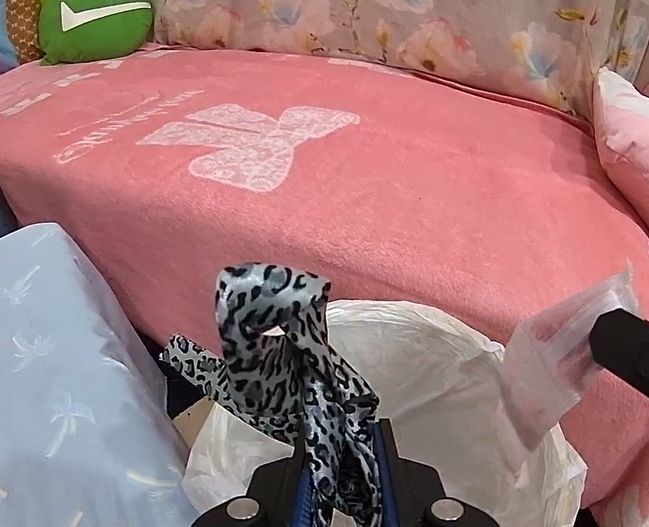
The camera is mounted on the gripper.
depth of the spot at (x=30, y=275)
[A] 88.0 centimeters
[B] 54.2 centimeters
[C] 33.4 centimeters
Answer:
C
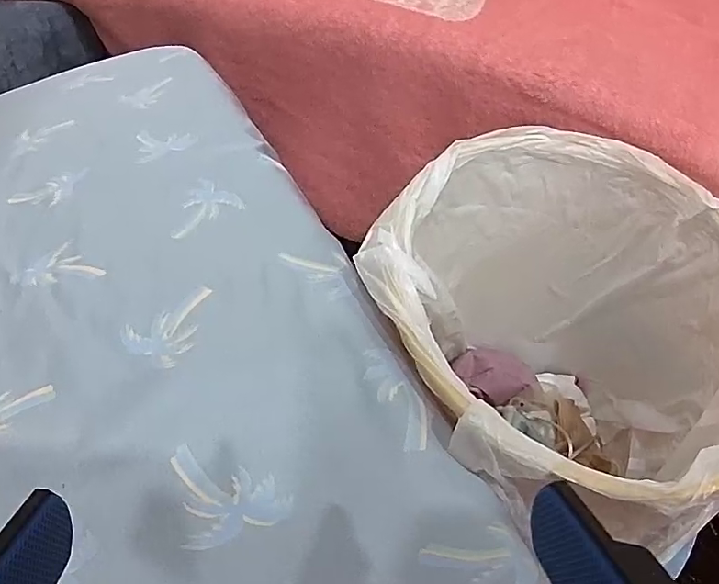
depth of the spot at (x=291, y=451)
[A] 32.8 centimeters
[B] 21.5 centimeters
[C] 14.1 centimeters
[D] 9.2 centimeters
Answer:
B
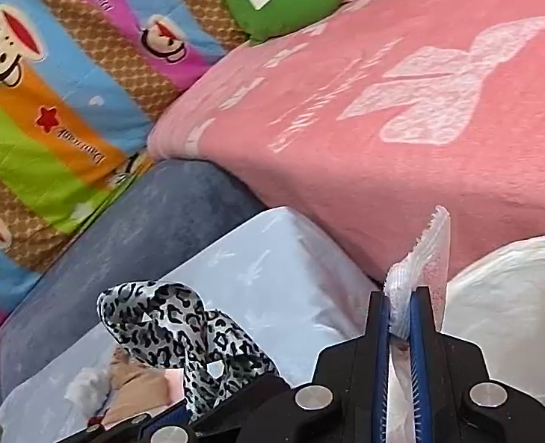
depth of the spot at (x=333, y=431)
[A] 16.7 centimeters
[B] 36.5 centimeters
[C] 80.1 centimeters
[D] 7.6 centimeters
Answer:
D
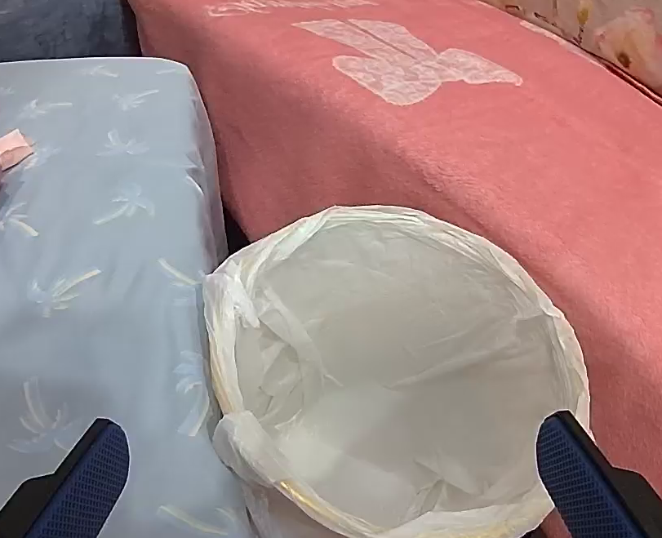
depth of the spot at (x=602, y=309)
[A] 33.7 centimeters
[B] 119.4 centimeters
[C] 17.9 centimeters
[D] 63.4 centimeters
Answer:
A
